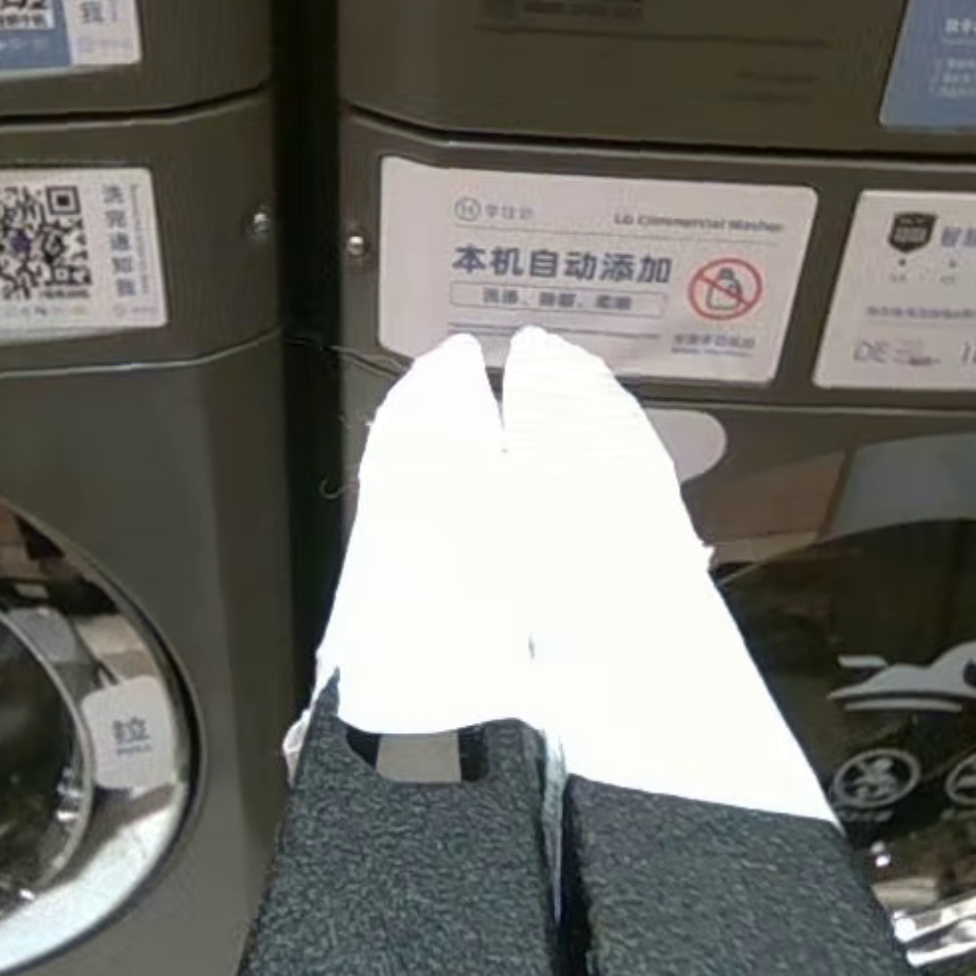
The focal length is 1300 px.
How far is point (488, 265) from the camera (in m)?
0.590
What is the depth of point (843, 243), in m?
0.569
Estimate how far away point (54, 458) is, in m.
0.677
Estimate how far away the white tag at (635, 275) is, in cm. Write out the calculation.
Physical size ≈ 18.8 cm
Edges: (381, 259), (796, 286)
Apparent size = √((796 - 381)² + (286 - 259)²) = 416 px
Distance = focal length · physical size / apparent size = 1300 · 18.8 / 416 = 58.8 cm
